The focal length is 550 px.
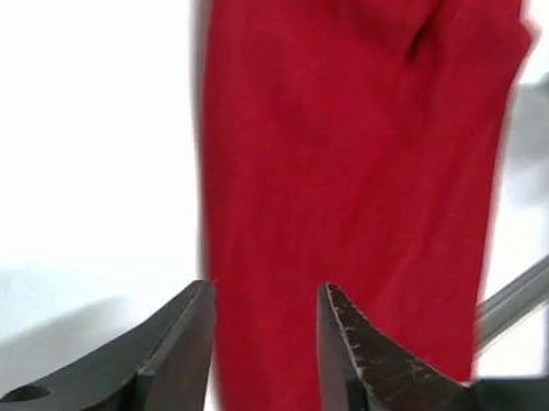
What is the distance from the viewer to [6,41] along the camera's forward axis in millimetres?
169

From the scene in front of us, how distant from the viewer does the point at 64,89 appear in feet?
0.598

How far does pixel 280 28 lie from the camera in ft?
0.769

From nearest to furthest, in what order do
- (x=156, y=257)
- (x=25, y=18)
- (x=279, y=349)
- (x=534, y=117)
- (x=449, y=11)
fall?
(x=25, y=18)
(x=156, y=257)
(x=279, y=349)
(x=449, y=11)
(x=534, y=117)

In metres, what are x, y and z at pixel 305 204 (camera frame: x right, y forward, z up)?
(0.015, 0.260, 0.000)

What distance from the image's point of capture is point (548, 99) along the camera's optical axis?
0.408 metres

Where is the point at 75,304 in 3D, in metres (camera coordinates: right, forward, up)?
(-0.071, 0.194, -0.035)

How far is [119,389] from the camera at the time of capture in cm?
7.8

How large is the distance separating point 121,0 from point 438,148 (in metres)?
0.203

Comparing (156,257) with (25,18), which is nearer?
(25,18)

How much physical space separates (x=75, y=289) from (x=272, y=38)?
12.7 cm

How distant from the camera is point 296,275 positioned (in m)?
0.262

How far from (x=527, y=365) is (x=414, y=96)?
28.8 cm

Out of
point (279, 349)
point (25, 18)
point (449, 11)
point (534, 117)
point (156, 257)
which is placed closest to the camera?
point (25, 18)

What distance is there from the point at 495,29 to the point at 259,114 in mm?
181

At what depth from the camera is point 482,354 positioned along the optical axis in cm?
39.4

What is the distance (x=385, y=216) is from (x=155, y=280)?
0.459 ft

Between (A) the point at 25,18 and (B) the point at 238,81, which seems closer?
(A) the point at 25,18

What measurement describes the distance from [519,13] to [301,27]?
182mm

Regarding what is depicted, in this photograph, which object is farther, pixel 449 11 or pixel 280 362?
pixel 449 11

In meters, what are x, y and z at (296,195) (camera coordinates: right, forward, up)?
(0.010, 0.254, 0.004)

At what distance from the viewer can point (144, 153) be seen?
203mm

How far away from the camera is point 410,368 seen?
0.086 meters
